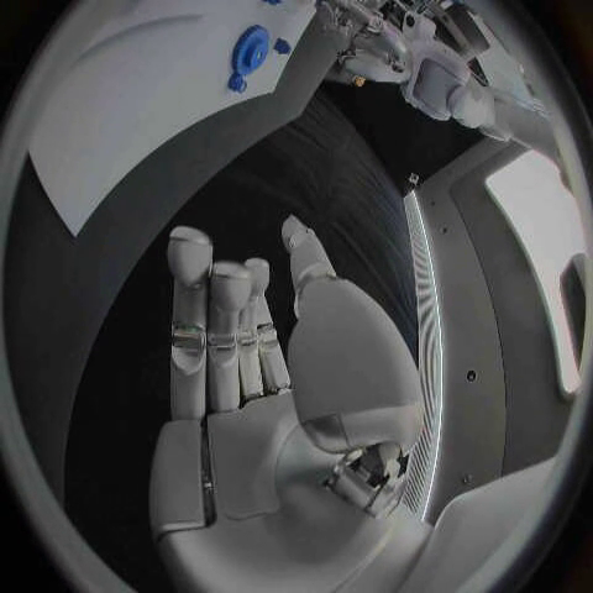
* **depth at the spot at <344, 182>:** 1.30 metres
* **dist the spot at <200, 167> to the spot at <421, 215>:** 2.86 metres
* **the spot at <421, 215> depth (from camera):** 1.96 metres
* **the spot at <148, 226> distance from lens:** 0.20 metres
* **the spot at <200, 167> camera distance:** 0.24 metres
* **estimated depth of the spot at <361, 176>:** 1.56 metres
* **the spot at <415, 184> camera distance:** 2.14 metres
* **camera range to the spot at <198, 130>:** 0.17 metres
